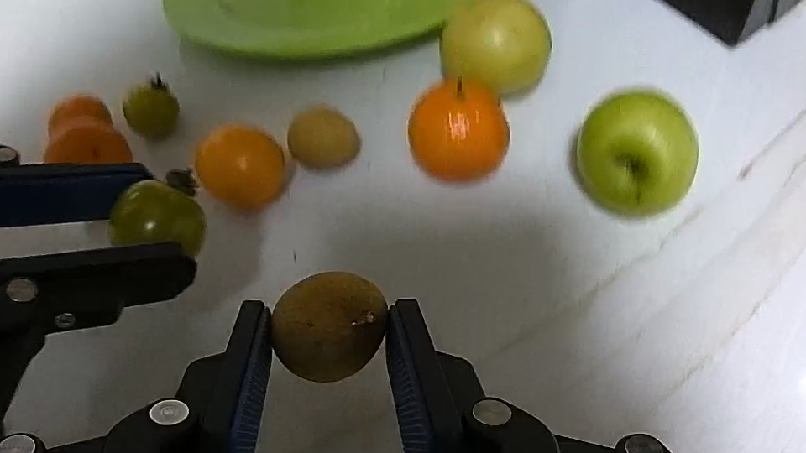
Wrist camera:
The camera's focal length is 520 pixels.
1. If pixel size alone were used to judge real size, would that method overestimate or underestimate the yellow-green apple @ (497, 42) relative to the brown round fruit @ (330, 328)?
Underestimate.
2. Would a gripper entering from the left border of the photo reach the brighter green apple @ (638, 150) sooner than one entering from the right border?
No.
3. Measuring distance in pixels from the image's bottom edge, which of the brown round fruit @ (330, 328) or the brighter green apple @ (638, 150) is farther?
The brighter green apple.
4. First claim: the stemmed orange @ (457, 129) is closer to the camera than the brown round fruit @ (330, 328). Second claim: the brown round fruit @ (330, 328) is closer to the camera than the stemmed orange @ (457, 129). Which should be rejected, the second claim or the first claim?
The first claim.
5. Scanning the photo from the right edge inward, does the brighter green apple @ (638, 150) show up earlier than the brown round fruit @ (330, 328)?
Yes.
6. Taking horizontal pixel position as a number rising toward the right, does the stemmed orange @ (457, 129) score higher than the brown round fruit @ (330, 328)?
Yes.
